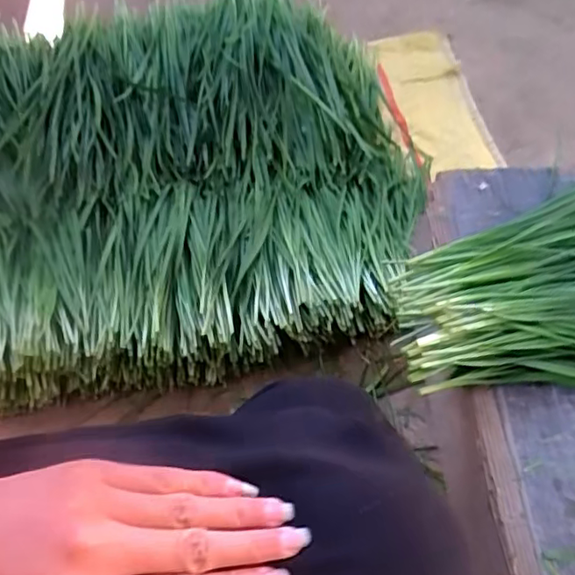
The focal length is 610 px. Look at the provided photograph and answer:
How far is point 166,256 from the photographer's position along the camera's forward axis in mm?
844

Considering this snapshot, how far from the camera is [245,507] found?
0.23 meters

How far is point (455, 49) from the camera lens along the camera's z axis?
1292 mm

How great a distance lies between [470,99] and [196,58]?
0.52 metres

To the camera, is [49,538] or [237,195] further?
[237,195]

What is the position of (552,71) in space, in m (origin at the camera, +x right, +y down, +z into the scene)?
(0.498, -0.403, 1.173)

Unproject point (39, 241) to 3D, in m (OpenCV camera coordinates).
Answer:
(-0.348, -0.063, 0.874)

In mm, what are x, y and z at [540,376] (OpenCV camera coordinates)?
(214, 76, 509)

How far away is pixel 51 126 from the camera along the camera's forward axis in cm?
101.7

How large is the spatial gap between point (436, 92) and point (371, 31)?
26.1 cm

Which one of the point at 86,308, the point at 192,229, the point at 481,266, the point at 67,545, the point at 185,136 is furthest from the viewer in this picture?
the point at 185,136

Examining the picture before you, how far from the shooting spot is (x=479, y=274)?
0.56 metres

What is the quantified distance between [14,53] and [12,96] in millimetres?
123

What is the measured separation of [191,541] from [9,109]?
0.97m

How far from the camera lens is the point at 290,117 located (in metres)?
1.02

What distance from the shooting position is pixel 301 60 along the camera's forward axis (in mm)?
1157

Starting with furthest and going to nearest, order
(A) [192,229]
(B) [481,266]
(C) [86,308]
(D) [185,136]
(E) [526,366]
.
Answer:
(D) [185,136], (A) [192,229], (C) [86,308], (B) [481,266], (E) [526,366]

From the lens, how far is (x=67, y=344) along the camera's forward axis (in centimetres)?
75.4

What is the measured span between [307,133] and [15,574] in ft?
3.05

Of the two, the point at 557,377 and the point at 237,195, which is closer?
the point at 557,377

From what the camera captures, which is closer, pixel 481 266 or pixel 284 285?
pixel 481 266

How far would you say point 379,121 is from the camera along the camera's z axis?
44.92 inches

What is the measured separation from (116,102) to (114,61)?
0.560 feet
